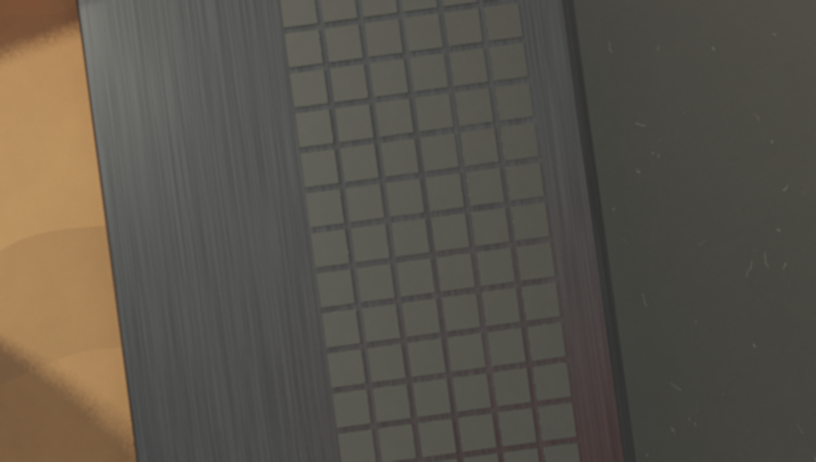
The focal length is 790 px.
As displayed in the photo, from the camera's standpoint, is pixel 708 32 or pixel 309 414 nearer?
pixel 708 32

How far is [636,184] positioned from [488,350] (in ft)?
0.337

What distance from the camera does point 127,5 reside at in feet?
1.219

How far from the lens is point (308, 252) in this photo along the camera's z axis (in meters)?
0.371

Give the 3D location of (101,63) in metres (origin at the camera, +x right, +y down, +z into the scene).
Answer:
(-0.145, -0.079, 0.371)

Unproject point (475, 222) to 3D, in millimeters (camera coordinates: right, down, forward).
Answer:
(32, -4, 370)

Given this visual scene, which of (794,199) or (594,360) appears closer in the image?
(794,199)

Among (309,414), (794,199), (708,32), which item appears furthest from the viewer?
(309,414)

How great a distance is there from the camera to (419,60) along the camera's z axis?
14.59 inches

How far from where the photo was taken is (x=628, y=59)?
1.099 ft

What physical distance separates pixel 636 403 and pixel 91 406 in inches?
10.19

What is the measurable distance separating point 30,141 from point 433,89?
198 millimetres

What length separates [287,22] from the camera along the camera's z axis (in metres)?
0.371

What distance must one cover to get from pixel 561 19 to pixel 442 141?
0.266 ft

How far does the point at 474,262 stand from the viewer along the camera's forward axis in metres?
0.371

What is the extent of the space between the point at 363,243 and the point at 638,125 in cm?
13.4

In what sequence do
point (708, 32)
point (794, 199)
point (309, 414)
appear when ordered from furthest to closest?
1. point (309, 414)
2. point (708, 32)
3. point (794, 199)

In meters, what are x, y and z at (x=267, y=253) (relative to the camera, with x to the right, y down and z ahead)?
(-0.067, 0.011, 0.371)

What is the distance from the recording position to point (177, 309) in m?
0.371

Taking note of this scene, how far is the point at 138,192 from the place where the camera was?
0.371 metres

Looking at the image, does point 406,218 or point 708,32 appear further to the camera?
point 406,218

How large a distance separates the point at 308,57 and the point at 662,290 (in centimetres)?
19.2

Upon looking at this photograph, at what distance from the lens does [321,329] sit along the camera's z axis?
14.59 inches
